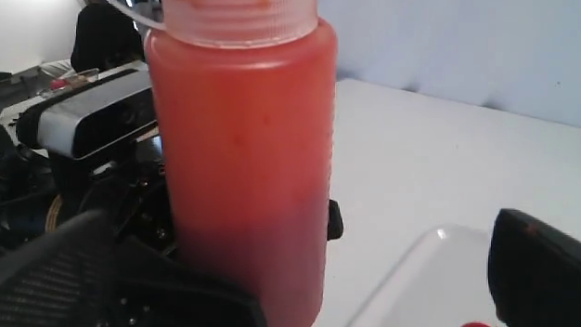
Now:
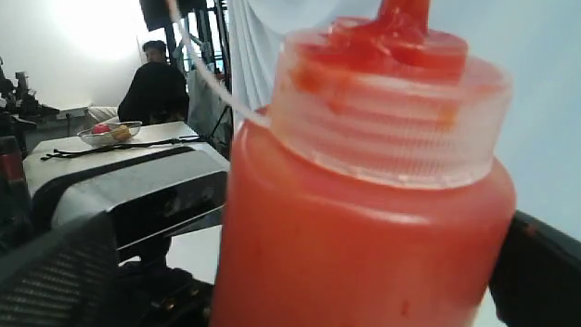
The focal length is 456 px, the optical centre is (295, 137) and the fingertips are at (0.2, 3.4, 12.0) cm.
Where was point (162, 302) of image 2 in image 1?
[137, 182]
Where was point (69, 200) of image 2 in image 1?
[45, 120]
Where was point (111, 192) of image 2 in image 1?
[77, 109]
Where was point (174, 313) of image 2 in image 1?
[149, 188]
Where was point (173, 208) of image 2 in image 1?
[130, 116]
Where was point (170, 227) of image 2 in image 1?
[132, 131]
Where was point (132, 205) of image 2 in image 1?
[95, 117]
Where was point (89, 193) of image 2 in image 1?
[59, 112]
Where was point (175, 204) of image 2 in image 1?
[131, 113]
